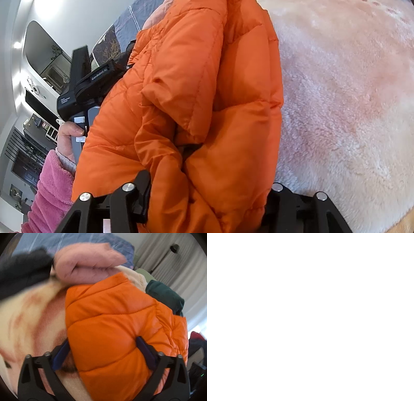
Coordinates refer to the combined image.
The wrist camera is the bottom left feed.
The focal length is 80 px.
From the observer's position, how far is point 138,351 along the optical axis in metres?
0.091

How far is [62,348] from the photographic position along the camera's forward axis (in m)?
0.080

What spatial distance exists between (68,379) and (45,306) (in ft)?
0.400

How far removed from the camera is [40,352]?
2.90 inches

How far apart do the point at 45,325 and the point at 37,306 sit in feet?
0.131

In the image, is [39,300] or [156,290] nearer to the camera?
[39,300]

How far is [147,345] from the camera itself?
0.267ft

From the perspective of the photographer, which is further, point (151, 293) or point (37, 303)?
point (151, 293)

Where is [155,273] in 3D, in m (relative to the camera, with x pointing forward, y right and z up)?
(0.854, 0.756, 0.611)

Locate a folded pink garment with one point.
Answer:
[87,265]

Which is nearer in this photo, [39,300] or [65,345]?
[65,345]

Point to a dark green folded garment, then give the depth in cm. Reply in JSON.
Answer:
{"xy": [165, 295], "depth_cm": 29.7}

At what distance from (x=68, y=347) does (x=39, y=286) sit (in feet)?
0.448

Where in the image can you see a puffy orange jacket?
(116, 323)

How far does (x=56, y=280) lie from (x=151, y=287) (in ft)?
1.486

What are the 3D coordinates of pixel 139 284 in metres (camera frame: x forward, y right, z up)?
(0.554, 0.278, 0.244)

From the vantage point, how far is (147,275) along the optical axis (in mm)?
847

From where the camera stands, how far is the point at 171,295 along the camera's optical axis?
271 mm

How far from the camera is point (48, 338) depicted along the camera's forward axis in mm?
92

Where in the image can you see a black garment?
[22,271]

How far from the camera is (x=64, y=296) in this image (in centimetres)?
13.9
